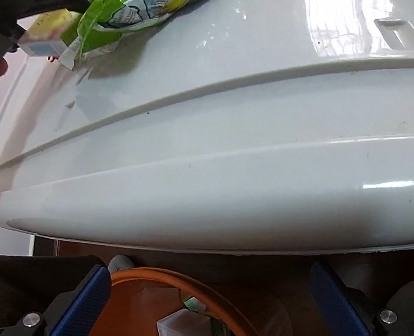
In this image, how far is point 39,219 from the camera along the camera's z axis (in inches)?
6.39

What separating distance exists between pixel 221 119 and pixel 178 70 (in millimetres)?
51

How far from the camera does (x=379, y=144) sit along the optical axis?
0.247 feet

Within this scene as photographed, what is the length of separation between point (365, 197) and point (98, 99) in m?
0.180

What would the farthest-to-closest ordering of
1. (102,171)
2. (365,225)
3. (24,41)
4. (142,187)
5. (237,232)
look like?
(24,41) > (102,171) > (142,187) > (237,232) > (365,225)

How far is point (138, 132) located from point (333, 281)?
12.1 cm

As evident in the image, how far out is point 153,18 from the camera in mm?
162

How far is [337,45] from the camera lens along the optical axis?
99 millimetres

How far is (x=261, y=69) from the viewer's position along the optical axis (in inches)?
4.45

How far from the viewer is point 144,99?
14.5 cm

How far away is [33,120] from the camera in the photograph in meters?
0.242

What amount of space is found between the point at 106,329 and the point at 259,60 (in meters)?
0.327

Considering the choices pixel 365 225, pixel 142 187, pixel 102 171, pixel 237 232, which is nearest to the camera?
pixel 365 225

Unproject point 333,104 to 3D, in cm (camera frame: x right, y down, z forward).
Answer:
(5.0, -2.6, 9.1)

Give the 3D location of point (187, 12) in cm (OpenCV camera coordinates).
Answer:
(-1.5, -12.0, 16.8)

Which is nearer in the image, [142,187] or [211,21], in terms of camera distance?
[142,187]

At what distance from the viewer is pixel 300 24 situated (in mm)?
114

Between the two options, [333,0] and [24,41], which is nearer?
[333,0]

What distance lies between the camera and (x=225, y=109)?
0.114 m

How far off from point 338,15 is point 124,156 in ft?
0.464

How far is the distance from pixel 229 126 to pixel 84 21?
140 mm

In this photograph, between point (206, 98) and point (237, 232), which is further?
point (206, 98)

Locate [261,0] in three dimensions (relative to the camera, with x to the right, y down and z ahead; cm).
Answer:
(3.5, -11.0, 13.6)
